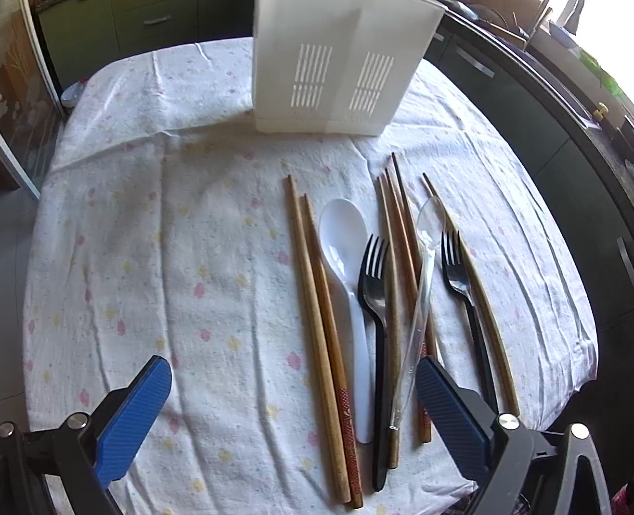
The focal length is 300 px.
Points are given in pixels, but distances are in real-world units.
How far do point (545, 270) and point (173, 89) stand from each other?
46.7 centimetres

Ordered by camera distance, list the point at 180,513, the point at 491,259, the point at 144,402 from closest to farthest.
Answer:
the point at 144,402 < the point at 180,513 < the point at 491,259

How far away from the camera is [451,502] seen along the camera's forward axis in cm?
14.1

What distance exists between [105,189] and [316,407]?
0.23 metres

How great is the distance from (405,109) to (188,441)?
0.39 metres

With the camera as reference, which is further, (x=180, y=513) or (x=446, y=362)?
(x=446, y=362)

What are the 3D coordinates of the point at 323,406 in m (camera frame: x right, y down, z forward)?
(0.005, 0.088, 0.161)

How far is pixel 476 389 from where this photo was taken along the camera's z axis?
0.18 m

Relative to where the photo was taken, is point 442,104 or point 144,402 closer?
point 144,402

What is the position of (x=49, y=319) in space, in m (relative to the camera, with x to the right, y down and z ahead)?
(-0.188, 0.041, 0.142)

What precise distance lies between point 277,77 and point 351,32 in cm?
6.8

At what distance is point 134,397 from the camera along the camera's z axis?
7.3 centimetres

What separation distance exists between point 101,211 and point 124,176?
38 mm

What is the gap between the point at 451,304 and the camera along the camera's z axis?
8.41 inches

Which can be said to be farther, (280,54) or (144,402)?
(280,54)

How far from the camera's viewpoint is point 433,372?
0.10m

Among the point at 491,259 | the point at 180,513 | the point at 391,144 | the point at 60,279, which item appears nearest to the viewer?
the point at 180,513

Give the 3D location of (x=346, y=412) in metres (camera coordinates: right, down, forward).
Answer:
(0.019, 0.092, 0.160)

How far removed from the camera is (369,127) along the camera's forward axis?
27.3 cm

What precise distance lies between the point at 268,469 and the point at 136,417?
10.2 centimetres

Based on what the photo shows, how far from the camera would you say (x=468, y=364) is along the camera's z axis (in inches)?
7.62

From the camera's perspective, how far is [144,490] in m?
0.11

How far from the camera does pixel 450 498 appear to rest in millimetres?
142
